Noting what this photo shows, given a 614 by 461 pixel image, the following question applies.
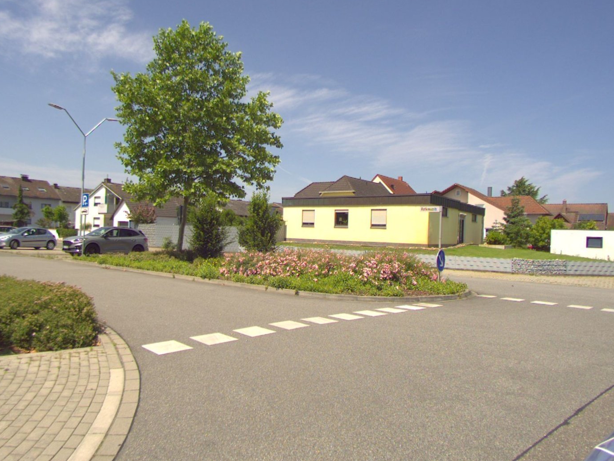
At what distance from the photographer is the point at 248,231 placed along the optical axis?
16.5 metres

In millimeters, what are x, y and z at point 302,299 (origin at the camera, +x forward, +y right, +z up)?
(10287, -108, -1524)

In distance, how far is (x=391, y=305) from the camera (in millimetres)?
9958

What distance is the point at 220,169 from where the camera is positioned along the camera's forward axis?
18.0m

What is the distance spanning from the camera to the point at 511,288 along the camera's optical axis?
1516cm

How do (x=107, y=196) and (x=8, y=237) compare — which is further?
(x=107, y=196)

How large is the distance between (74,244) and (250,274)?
1214 centimetres

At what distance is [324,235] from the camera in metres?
34.6

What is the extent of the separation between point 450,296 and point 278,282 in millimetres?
4346

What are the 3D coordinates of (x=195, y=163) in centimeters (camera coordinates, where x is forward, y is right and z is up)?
(1794, -461, 267)

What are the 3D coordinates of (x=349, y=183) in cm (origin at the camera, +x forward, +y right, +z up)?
(5174, 480, 525)

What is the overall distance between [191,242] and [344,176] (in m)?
38.3

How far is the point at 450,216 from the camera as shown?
3341 centimetres

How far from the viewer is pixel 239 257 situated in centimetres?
1387

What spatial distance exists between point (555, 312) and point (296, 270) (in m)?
6.16

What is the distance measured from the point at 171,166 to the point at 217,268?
208 inches

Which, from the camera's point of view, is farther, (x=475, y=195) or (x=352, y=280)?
(x=475, y=195)

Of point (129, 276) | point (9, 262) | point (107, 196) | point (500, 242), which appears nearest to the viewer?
point (129, 276)

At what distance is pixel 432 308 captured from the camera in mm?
9678

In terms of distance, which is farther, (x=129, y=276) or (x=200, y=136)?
(x=200, y=136)

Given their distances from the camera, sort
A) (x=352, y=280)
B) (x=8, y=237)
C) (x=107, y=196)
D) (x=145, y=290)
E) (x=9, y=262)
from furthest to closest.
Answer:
1. (x=107, y=196)
2. (x=8, y=237)
3. (x=9, y=262)
4. (x=352, y=280)
5. (x=145, y=290)

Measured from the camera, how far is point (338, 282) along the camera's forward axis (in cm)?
1160

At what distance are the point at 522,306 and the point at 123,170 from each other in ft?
52.9
